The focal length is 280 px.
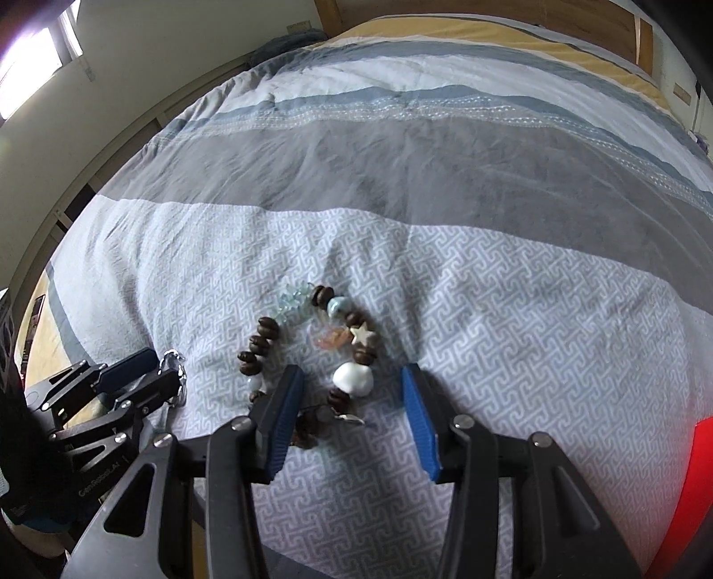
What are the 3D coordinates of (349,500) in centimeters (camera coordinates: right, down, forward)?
(-0.1, 7.6, 8.3)

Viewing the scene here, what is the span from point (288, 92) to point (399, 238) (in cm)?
43.3

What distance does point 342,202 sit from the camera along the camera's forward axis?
168 millimetres

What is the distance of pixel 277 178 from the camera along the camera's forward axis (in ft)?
0.68

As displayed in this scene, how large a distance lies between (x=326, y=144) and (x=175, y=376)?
0.728 feet

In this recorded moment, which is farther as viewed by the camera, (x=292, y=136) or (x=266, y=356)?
(x=292, y=136)

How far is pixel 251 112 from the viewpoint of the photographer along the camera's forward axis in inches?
13.83

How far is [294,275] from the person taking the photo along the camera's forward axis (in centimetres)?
14.2

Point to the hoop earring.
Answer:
[171,356]

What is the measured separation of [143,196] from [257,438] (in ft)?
1.23

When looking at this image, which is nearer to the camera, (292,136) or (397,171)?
(397,171)

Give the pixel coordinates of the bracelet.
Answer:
(261, 332)

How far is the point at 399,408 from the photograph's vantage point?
98mm

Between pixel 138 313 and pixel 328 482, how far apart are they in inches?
7.11

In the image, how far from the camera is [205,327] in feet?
0.45

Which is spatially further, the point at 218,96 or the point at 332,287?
the point at 218,96

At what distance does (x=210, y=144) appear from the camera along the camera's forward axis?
312 millimetres

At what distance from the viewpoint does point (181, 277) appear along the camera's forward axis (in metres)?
0.17

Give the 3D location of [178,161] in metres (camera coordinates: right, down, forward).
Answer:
(-0.260, -0.206, 0.310)
